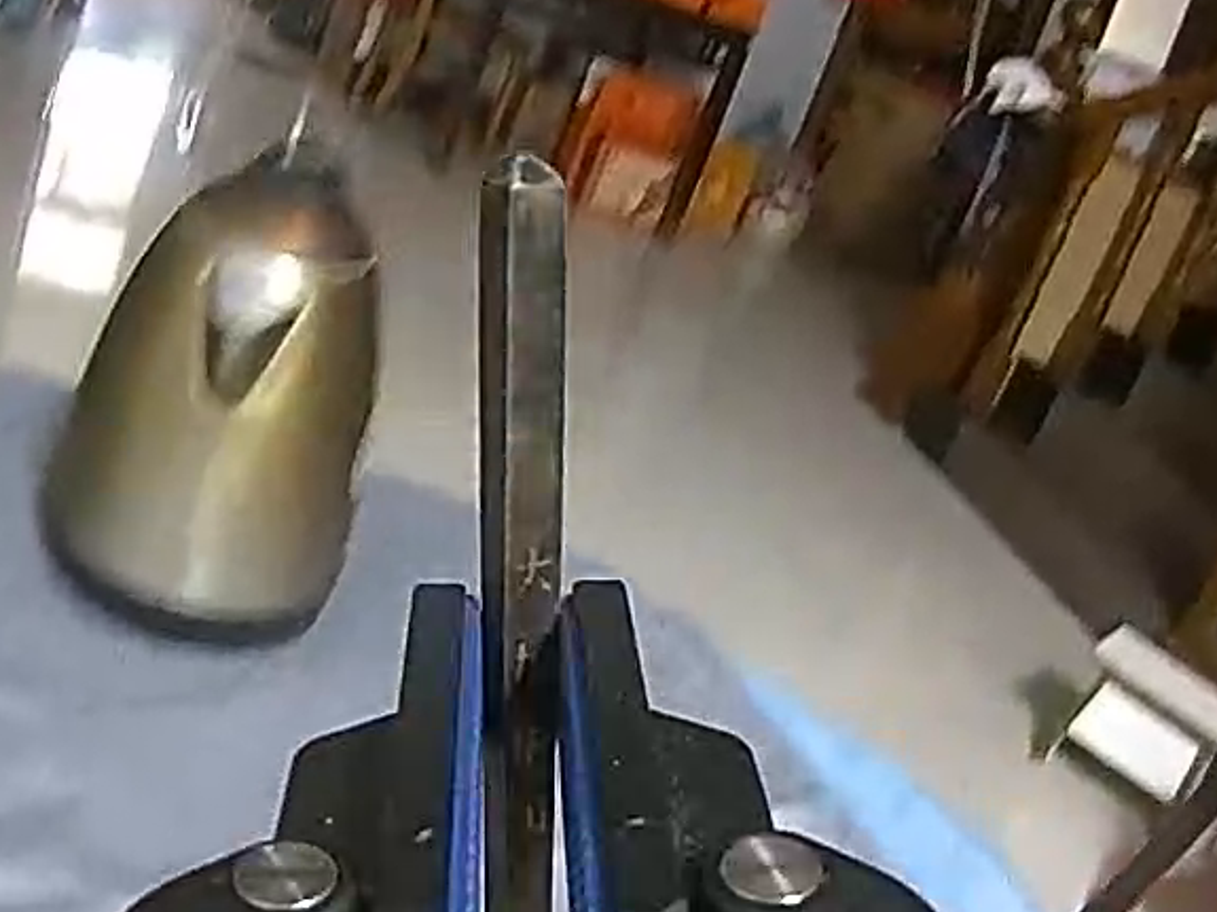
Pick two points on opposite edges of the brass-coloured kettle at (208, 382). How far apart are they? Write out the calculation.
Actual size ≈ 13.5 cm
Edge pixels: (90, 353), (369, 423)
Size in the image = √((369 - 90)² + (423 - 353)²) = 288 px
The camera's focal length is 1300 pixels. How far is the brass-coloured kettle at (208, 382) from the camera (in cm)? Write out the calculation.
Distance from the camera = focal length × actual size / size in the image = 1300 × 13.5 / 288 = 60.9 cm
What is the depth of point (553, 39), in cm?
446.5
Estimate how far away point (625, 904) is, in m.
0.079
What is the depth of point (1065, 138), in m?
3.017
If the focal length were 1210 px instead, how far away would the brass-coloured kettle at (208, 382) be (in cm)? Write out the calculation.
Distance from the camera = focal length × actual size / size in the image = 1210 × 13.5 / 288 = 56.7 cm
